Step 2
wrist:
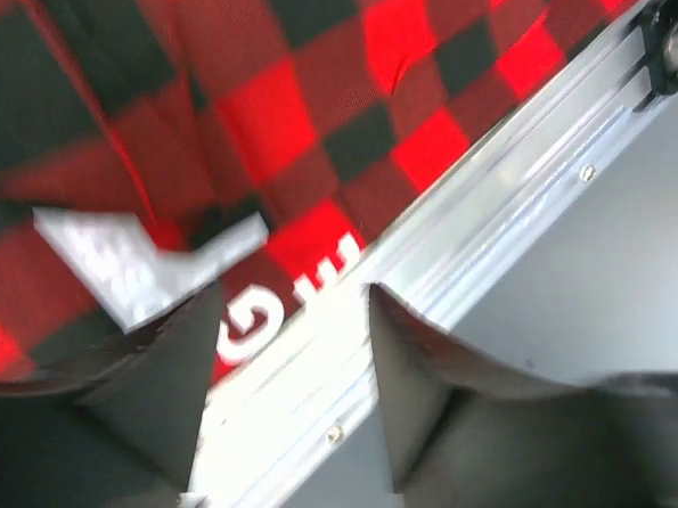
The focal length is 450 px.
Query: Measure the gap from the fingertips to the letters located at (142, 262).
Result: Distance from the claw tips to the letters located at (142, 262) is estimated at 0.071 meters.
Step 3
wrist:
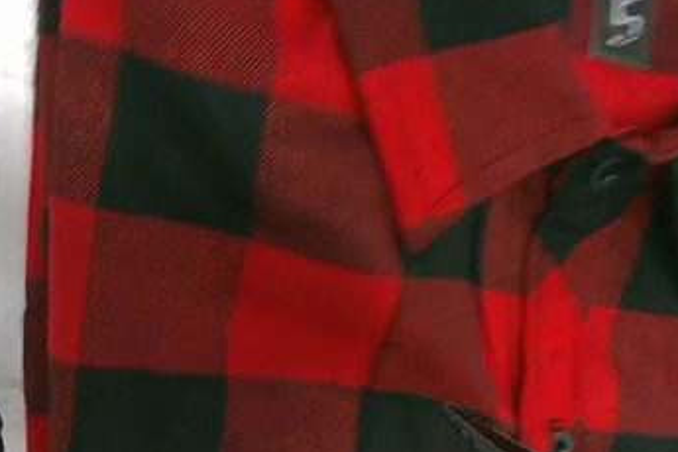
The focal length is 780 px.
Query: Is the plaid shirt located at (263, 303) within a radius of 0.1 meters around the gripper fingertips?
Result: Yes.
